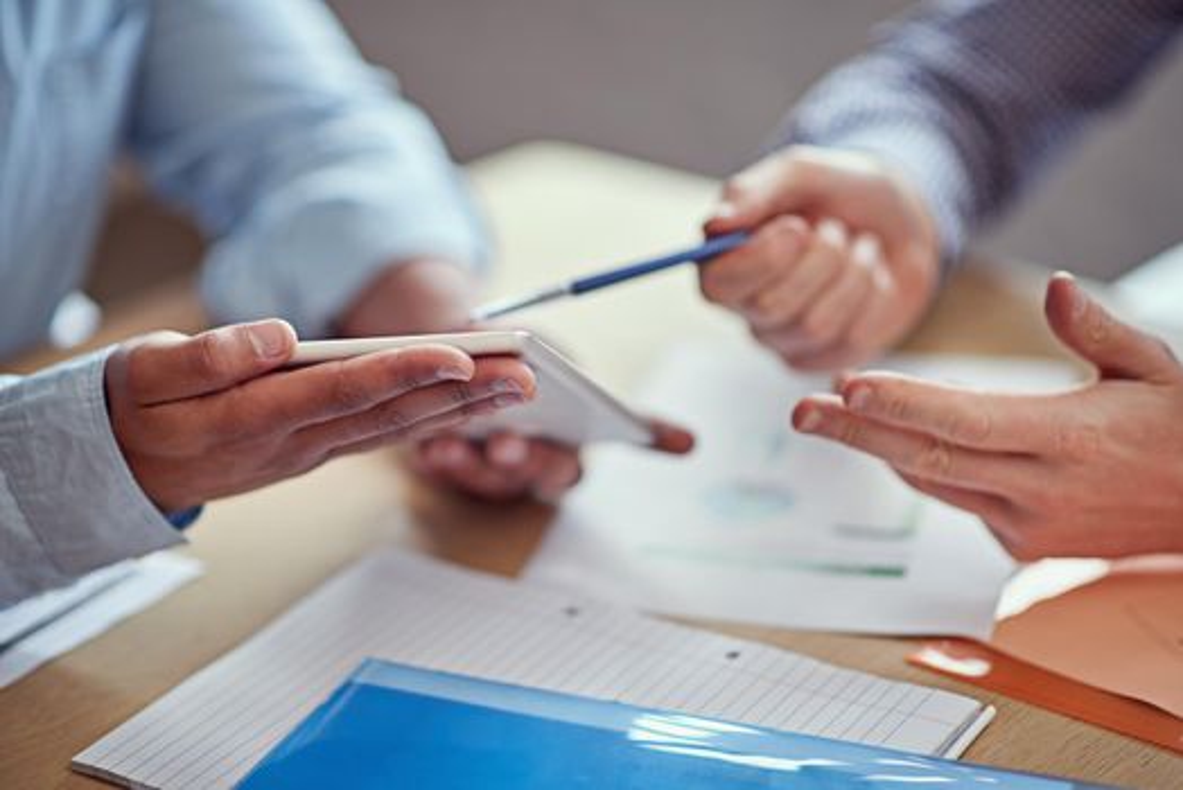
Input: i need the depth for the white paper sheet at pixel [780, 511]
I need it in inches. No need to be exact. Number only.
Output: 41
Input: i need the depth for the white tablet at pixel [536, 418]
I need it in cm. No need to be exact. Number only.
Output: 101
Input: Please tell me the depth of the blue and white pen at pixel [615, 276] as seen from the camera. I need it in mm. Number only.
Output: 1055
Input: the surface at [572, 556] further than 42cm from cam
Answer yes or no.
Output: yes
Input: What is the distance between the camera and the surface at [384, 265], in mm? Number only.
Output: 1184
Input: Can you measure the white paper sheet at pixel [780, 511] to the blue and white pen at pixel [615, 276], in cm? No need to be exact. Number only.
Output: 14
